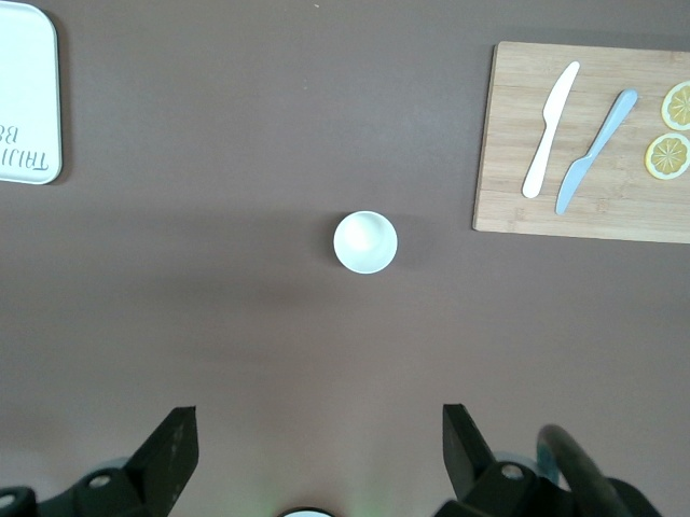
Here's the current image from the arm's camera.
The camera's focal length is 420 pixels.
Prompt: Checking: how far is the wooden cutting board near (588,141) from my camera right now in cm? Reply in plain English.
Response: Its depth is about 53.8 cm.

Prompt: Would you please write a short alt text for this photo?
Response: A robot gripper's view of a grey-brown table with a small white cup, a pale tray and a wooden board.

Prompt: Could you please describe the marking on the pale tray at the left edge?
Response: It has grey lettering that appears upside down and is partly cut off by the photo's edge.

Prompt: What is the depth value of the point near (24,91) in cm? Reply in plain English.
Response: Its depth is about 53.5 cm.

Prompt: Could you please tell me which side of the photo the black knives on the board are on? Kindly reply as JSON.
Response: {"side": "right", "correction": "The knives are not black; one is white and the other is light blue."}

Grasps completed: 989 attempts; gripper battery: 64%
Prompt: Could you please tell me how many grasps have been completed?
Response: 989 grasp attempts have been completed.

